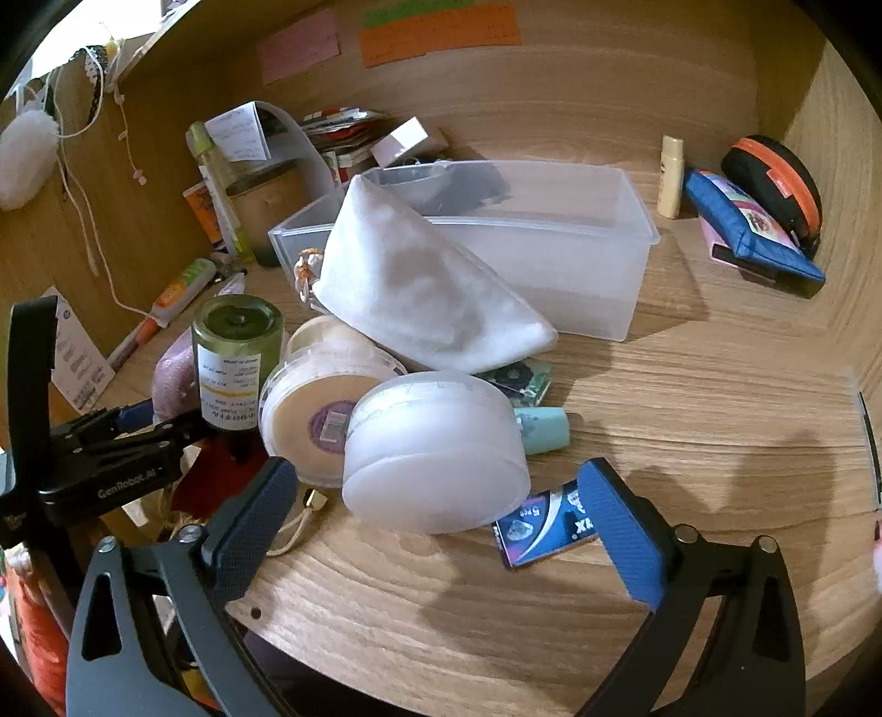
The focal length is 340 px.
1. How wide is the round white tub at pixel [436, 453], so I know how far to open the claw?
Approx. 5.8 cm.
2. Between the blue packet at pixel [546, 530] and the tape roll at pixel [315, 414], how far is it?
Approx. 10.0 cm.
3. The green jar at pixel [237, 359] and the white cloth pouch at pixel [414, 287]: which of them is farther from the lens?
The white cloth pouch.
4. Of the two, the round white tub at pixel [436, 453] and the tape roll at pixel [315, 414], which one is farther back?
The tape roll.
